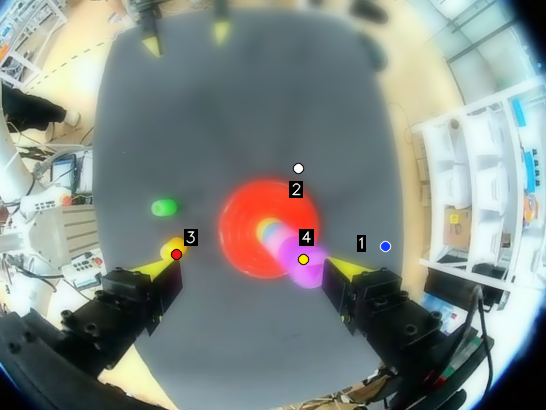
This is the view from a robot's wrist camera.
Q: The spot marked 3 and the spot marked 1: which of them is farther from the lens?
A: the spot marked 1
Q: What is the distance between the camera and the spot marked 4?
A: around 15 cm
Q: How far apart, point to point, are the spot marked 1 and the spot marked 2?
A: around 26 cm
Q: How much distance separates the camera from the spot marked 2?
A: around 35 cm
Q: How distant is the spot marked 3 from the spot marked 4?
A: around 21 cm
